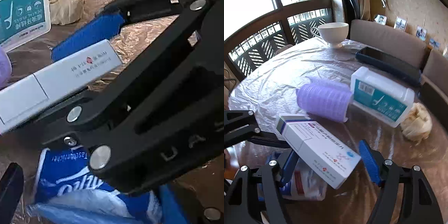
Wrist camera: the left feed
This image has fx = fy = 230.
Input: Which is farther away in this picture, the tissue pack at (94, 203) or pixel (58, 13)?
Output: Pixel (58, 13) is the more distant one.
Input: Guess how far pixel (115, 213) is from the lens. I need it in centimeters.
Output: About 8.7cm from the camera.
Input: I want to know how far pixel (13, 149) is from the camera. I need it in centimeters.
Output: That's 12.5cm.
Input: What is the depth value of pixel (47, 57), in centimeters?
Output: The depth is 17.5cm.
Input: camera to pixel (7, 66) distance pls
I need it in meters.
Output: Looks like 0.129m.
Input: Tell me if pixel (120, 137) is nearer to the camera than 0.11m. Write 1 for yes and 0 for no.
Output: 1
